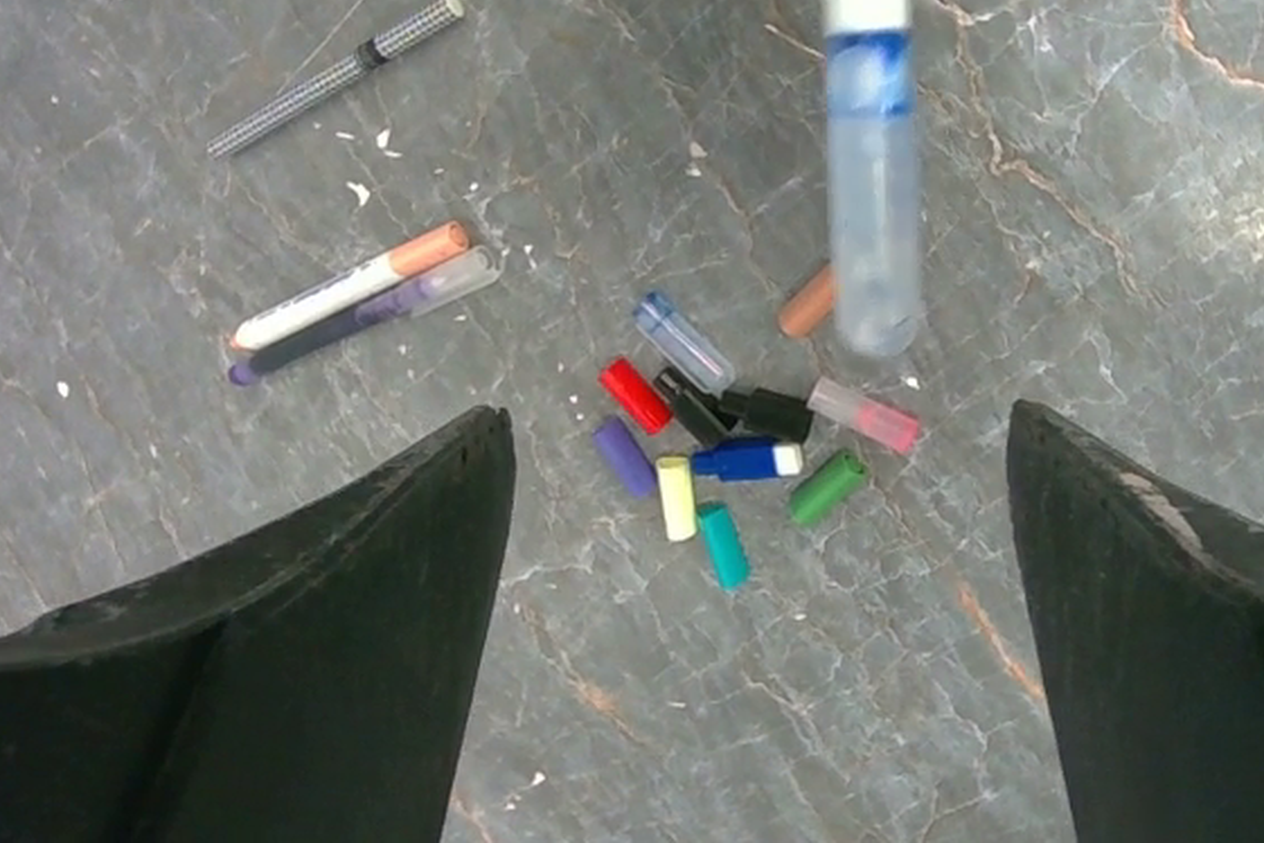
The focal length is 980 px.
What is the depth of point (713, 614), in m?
0.387
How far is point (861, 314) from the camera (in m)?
0.129
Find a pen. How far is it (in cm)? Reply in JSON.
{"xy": [433, 246], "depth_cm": 37.1}
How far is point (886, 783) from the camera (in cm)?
38.5
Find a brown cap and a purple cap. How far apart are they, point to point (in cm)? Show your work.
Brown cap: at (798, 318), depth ≈ 33.8 cm
Purple cap: at (618, 447), depth ≈ 37.1 cm
Offset in the image plane ≈ 8.4 cm
Depth offset = 37.1 - 33.8 = 3.3 cm
Distance = √(offset in the image plane² + depth offset²) = √(8.4² + 3.3²) = 9.0 cm
